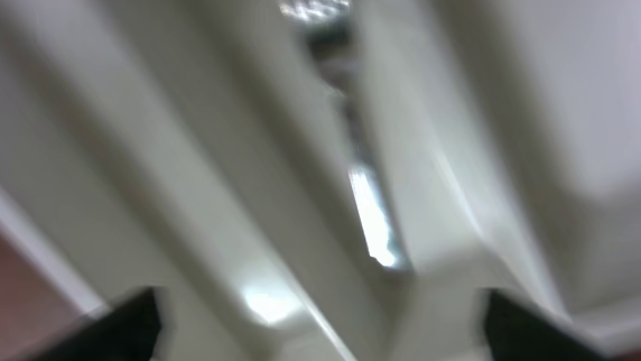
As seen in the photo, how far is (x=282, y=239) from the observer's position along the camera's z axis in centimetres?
18.0

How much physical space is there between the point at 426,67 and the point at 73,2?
0.18 metres

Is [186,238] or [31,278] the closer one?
[186,238]

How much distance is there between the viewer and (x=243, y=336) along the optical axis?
252 mm

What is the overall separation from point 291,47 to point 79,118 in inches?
5.02

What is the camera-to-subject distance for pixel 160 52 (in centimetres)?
15.5

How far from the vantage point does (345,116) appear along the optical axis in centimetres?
18.9

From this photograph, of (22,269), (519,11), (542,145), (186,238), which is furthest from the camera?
(22,269)

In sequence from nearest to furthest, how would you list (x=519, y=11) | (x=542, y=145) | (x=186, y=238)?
1. (x=519, y=11)
2. (x=542, y=145)
3. (x=186, y=238)

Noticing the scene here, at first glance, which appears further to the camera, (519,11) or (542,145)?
(542,145)

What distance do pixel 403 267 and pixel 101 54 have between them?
0.21 metres

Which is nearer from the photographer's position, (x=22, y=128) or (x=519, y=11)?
(x=519, y=11)

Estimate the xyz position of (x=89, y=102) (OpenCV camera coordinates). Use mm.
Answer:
(-128, -43, 198)

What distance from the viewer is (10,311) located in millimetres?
276

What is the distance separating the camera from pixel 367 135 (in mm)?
192

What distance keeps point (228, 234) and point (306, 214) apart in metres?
0.06

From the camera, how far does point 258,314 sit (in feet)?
0.81

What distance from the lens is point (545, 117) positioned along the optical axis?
0.18 meters

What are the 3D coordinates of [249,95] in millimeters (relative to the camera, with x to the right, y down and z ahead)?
(-37, -44, 188)

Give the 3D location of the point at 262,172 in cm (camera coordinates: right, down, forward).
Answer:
(-3.0, -0.4, 18.6)

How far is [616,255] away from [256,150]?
0.620 feet

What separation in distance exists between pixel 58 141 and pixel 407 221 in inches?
7.90

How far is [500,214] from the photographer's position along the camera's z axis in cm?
19.9
